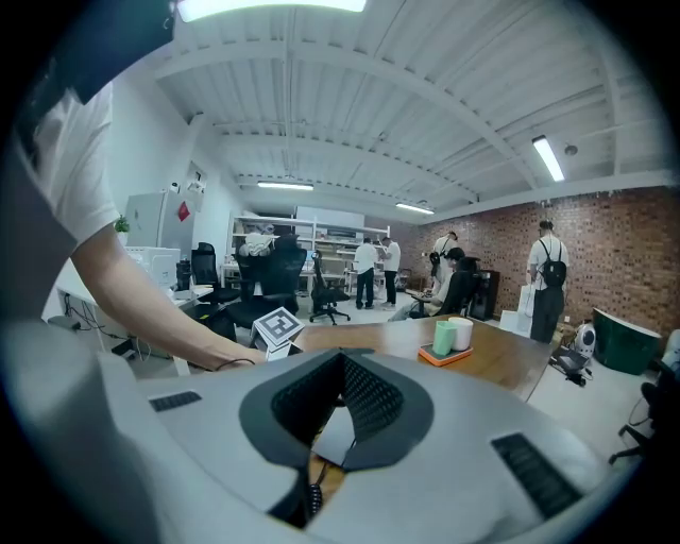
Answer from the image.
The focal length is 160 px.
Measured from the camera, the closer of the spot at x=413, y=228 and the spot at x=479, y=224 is the spot at x=479, y=224.
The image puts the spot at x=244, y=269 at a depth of 5.4 feet.
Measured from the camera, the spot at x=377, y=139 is 6.8 feet away.
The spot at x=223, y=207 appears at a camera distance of 9.1 feet.
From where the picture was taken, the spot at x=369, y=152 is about 7.9 feet away.
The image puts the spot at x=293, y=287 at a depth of 5.2 feet.
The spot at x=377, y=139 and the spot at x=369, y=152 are 1.2 feet apart.
